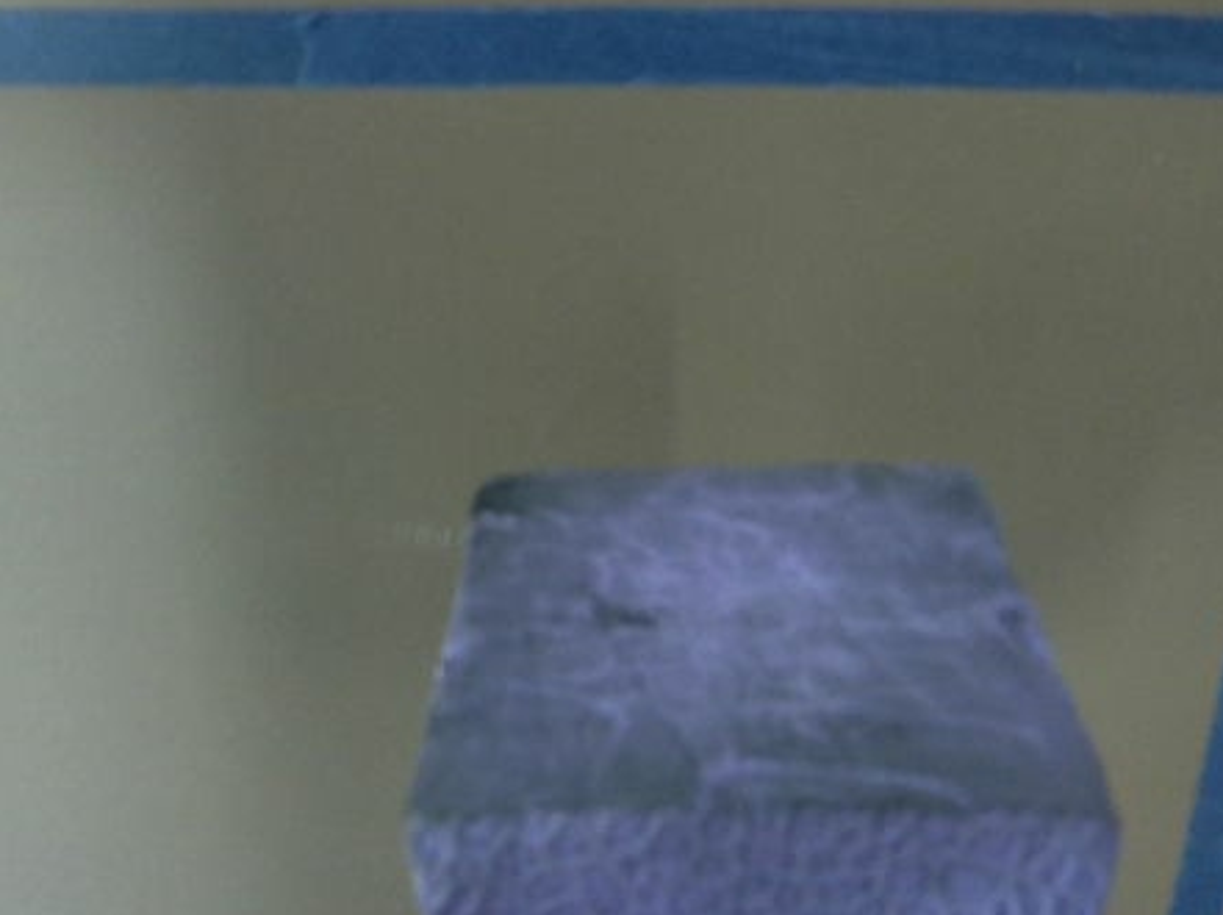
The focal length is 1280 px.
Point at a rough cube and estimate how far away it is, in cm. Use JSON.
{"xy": [758, 794], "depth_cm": 10.1}
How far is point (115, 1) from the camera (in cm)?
16.8
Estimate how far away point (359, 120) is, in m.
0.17
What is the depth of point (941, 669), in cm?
11.4
